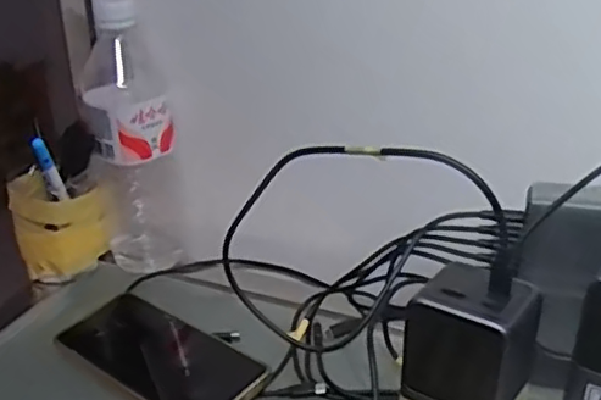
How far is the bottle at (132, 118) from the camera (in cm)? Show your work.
Edge pixels: (108, 0), (153, 271)
Real span ~ 22.7 cm
Span in pixels = sqrt((153 - 108)**2 + (271 - 0)**2) = 275 px
Focal length ~ 750 px
Depth = focal length * real span / span in pixels = 750 * 22.7 / 275 = 61.9 cm
